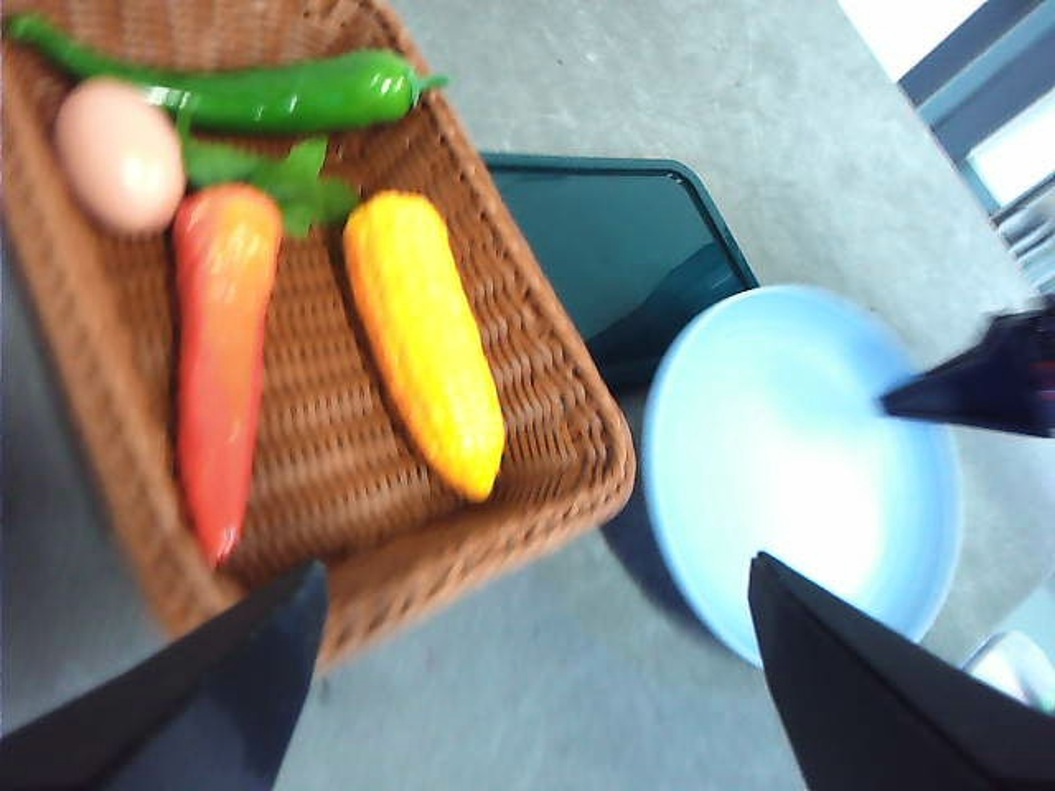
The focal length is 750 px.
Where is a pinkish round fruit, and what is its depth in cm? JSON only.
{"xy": [121, 152], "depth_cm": 28.2}
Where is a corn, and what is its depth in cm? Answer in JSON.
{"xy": [424, 338], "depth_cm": 31.3}
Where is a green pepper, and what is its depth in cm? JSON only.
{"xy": [282, 98], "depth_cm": 34.4}
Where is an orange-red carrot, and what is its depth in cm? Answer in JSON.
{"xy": [223, 346], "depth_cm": 27.8}
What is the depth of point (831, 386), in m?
0.442
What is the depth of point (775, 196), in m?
0.653
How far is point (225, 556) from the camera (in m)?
0.251
